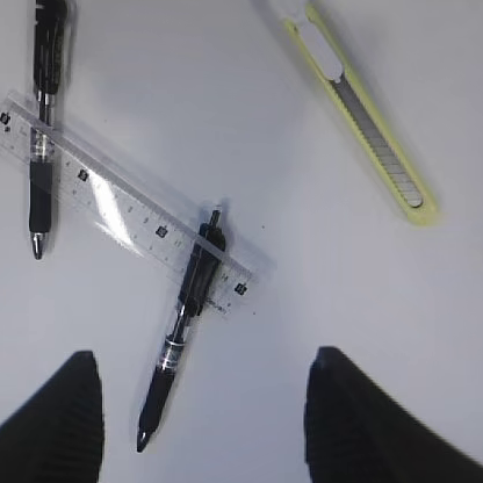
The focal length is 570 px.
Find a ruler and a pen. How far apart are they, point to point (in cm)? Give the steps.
Ruler: pixel (91, 184), depth ~ 29.4 cm
Pen: pixel (201, 265), depth ~ 29.0 cm
Gap across the image ~ 7.1 cm
Depth gap = 29.4 - 29.0 = 0.4 cm
Straight-line distance = sqrt(gap across the image**2 + depth gap**2) = sqrt(7.1**2 + 0.4**2) = 7.1 cm
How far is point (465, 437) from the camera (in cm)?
29.4
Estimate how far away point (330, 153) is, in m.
0.277
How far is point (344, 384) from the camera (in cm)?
9.8
